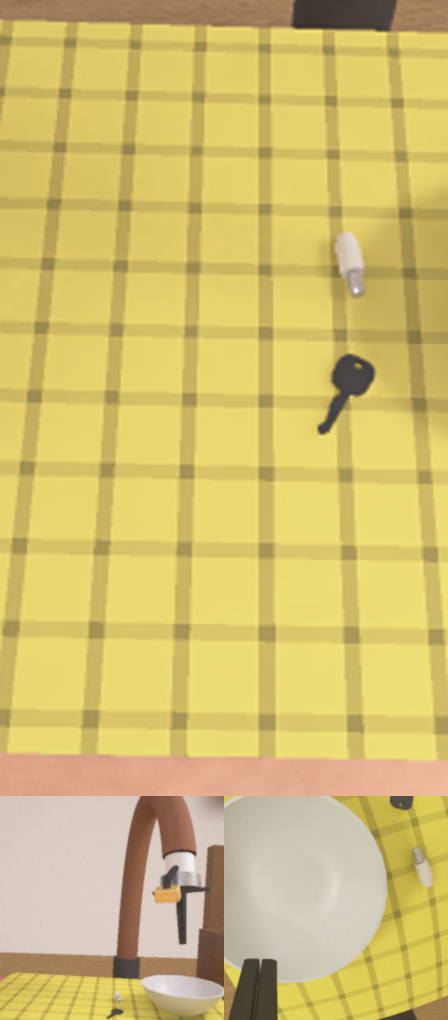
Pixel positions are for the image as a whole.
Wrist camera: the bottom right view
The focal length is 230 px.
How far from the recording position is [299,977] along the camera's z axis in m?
0.193

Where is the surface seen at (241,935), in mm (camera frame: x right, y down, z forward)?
(-86, 25, 200)

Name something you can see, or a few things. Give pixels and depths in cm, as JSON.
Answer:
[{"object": "bowl", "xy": [285, 882], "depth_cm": 20.4}, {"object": "plug", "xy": [422, 867], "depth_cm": 20.0}]

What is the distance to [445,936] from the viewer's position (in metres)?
0.241

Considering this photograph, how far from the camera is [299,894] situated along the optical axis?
0.209m

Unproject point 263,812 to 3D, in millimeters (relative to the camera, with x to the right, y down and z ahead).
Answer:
(-53, -75, 164)

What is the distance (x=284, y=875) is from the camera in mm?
202

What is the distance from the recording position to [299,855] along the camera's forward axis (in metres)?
0.197

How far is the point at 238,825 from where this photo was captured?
16.5 centimetres

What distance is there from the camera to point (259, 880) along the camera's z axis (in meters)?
0.202

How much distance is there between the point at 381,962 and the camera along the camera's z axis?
0.246 meters
